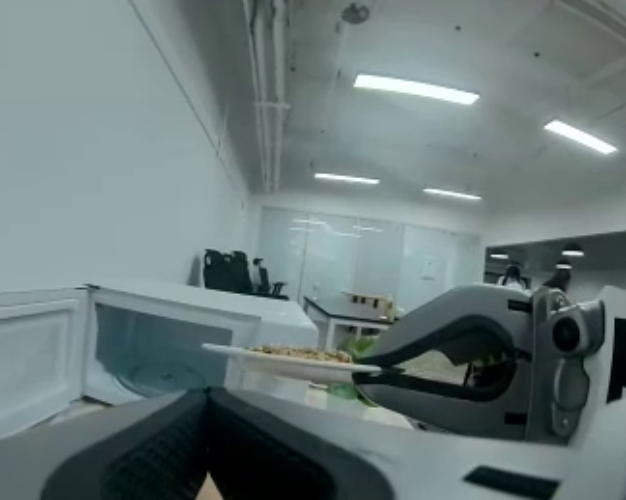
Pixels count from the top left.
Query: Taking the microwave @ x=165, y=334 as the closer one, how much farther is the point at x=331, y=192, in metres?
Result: 4.69 m
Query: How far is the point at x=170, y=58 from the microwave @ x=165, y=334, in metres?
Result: 1.52 m
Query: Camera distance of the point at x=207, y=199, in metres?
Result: 2.45 m
